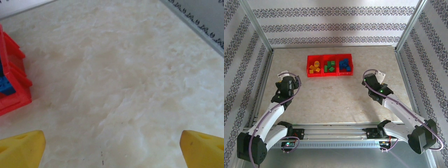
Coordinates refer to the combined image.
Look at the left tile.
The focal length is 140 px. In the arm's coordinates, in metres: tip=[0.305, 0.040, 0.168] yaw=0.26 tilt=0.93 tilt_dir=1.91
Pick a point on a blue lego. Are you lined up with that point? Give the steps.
Blue lego: at (5, 85)
Going straight down, the gripper lands at: (122, 148)
Error right in the image: about -0.219 m
Error up in the image: about 0.111 m
Image right, in the arm's axes = (cos(yaw), sin(yaw)) = (cos(0.26), sin(0.26)) = (0.966, 0.257)
Image up, in the arm's axes = (-sin(yaw), cos(yaw)) = (-0.257, 0.966)
Move = error right * image right + error up * image up = -0.219 * (0.966, 0.257) + 0.111 * (-0.257, 0.966) = (-0.240, 0.051) m
Target = tip + move = (0.305, 0.040) + (-0.240, 0.051) = (0.065, 0.091) m
Distance to move = sqrt((-0.240)^2 + 0.051^2) = 0.245 m
Lined up (within 0.02 m)? 0.245 >= 0.02, so no
